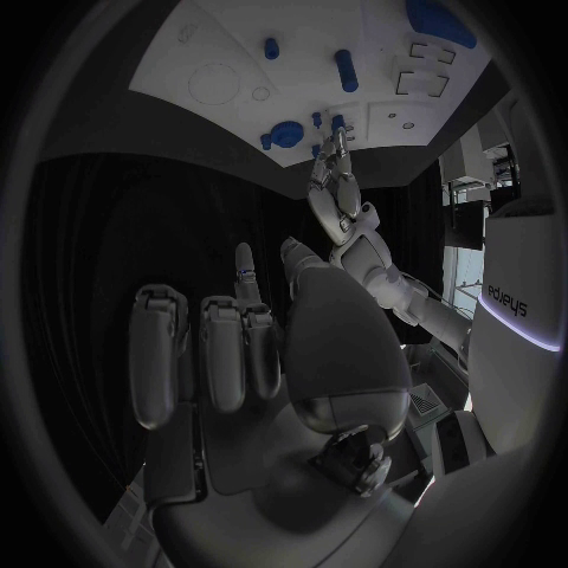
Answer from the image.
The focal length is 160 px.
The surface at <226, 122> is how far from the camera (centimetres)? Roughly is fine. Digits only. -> 19
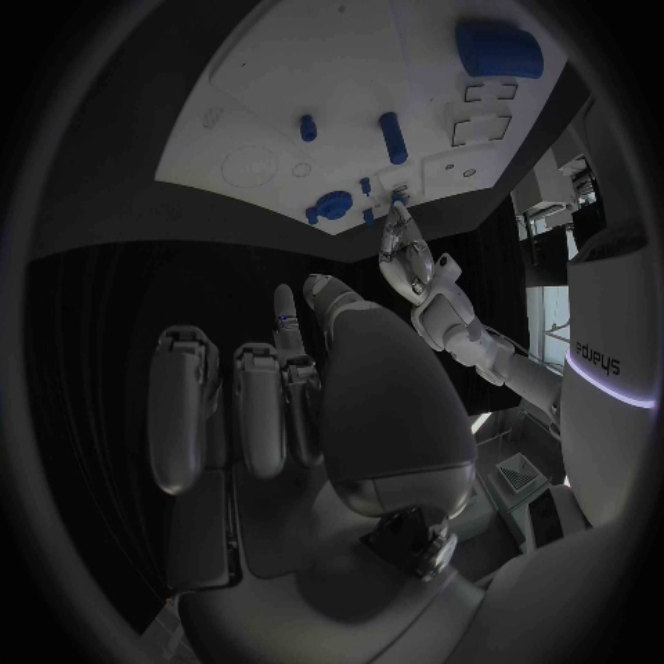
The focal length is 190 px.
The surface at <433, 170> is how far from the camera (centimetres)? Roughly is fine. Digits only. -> 21
